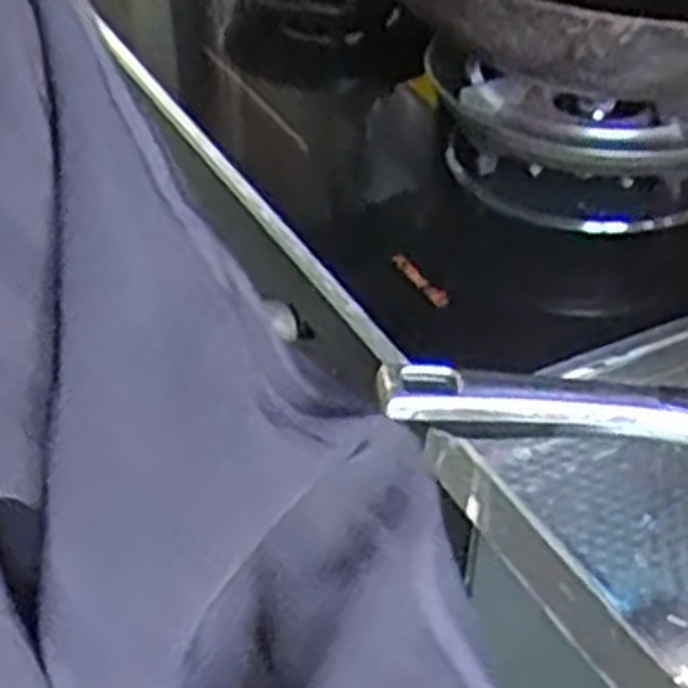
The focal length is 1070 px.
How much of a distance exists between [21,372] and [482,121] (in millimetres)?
641

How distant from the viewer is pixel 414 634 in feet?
0.77

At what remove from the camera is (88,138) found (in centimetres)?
21.1

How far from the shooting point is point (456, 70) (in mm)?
799

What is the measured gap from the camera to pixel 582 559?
1.838ft

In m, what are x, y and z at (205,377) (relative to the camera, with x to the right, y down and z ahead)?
(-0.028, 0.007, 0.218)

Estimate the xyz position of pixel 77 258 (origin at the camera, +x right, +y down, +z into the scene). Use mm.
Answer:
(-51, -15, 209)

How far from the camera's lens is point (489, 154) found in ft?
2.74

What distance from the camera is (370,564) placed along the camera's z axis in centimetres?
23.6

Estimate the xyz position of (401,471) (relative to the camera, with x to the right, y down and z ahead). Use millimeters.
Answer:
(14, 31, 254)

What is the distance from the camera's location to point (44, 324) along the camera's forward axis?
21.0cm

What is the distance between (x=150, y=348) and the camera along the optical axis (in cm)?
21.5

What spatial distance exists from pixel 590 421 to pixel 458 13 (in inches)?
11.84

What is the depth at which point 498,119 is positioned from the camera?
2.605ft
